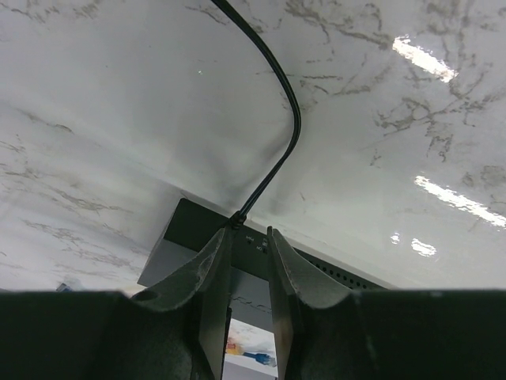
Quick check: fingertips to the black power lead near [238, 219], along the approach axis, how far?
12 mm

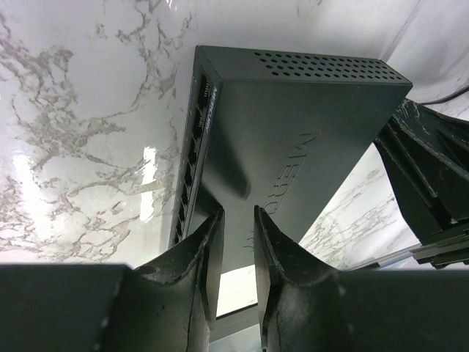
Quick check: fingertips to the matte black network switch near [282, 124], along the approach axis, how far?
11 mm

